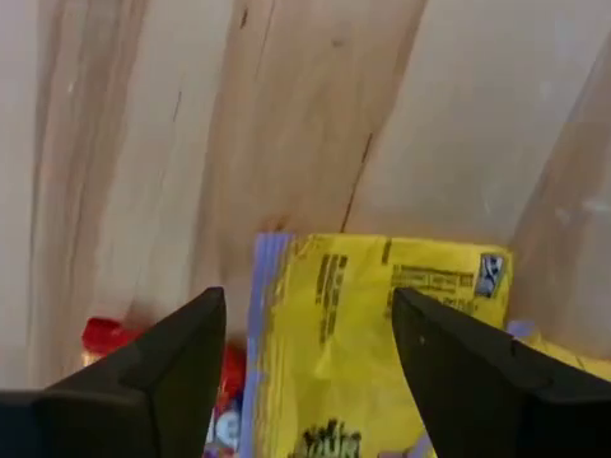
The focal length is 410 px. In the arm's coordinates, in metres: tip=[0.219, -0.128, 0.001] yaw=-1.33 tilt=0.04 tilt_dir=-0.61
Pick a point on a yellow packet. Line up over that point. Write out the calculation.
Yellow packet: at (372, 332)
Where the gripper would land: (310, 299)
Gap right in the picture ≈ 0.017 m
Gap up in the picture ≈ -0.009 m
Picture right, in the arm's axes = (cos(yaw), sin(yaw)) = (cos(-1.33), sin(-1.33)) = (0.238, -0.971)
Picture up, in the arm's axes = (-sin(yaw), cos(yaw)) = (0.971, 0.238)
Move = gap right × picture right + gap up × picture up = 0.017 × (0.238, -0.971) + (-0.009) × (0.971, 0.238) = (-0.005, -0.019) m
New position = tip + move = (0.219, -0.128) + (-0.005, -0.019) = (0.214, -0.147) m
Distance to move = √((-0.005)² + (-0.019)²) = 0.01965 m
Lined up already (within 0.02 m)? 0.01965 < 0.02, so yes
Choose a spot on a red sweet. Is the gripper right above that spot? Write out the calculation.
Red sweet: at (106, 336)
Where the gripper would land: (310, 299)
Gap right in the picture ≈ -0.059 m
Gap up in the picture ≈ -0.014 m
Picture right, in the arm's axes = (cos(yaw), sin(yaw)) = (cos(-1.33), sin(-1.33)) = (0.238, -0.971)
Picture up, in the arm's axes = (-sin(yaw), cos(yaw)) = (0.971, 0.238)
Move = gap right × picture right + gap up × picture up = -0.059 × (0.238, -0.971) + (-0.014) × (0.971, 0.238) = (-0.028, 0.054) m
New position = tip + move = (0.219, -0.128) + (-0.028, 0.054) = (0.191, -0.074) m
Distance to move = √((-0.028)² + 0.054²) = 0.061 m
Lined up (within 0.02 m)? 0.061 ≥ 0.02, so no
